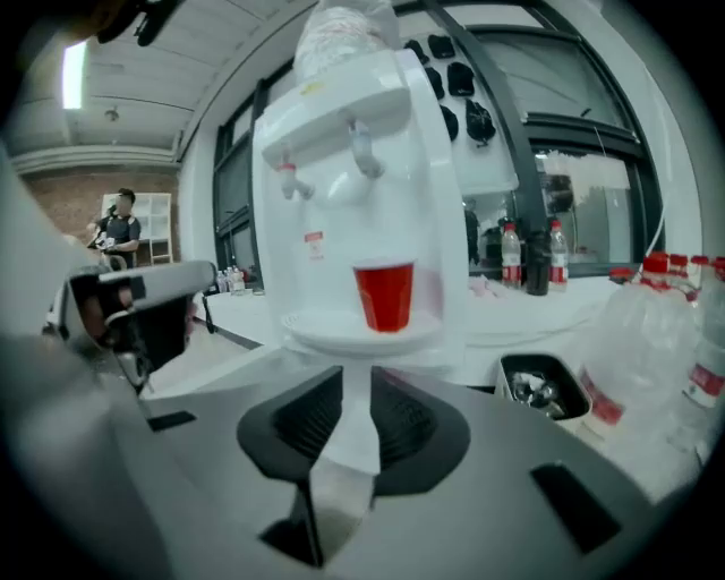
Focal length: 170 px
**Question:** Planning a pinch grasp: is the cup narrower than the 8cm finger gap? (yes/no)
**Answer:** Yes

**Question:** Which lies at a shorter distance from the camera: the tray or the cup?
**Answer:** The cup

